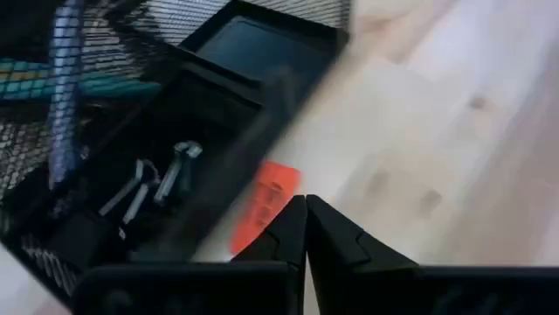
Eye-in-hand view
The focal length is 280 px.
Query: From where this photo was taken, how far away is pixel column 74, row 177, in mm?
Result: About 122 millimeters from the camera.
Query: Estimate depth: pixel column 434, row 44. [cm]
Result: It's about 20.0 centimeters away.
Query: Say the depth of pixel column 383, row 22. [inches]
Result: That's 8.5 inches.
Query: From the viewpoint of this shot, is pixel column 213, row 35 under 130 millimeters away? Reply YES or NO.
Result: NO
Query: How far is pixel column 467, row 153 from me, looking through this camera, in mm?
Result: Pixel column 467, row 153 sits about 155 millimeters away.
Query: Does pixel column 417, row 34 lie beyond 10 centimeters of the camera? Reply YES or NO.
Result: YES
